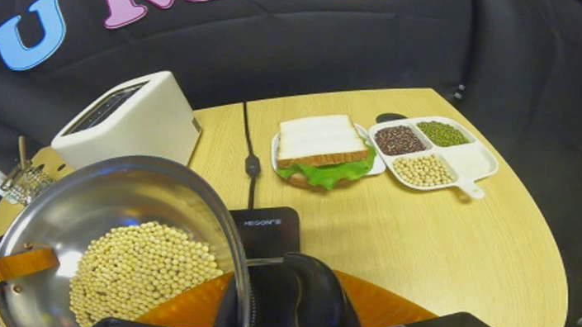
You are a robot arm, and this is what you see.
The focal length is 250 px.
Would a gripper moving from the white toaster to the sandwich need to go rightward in the frame? Answer: yes
Which side of the sandwich, left or right in the camera view, faces away from the white toaster? Answer: right
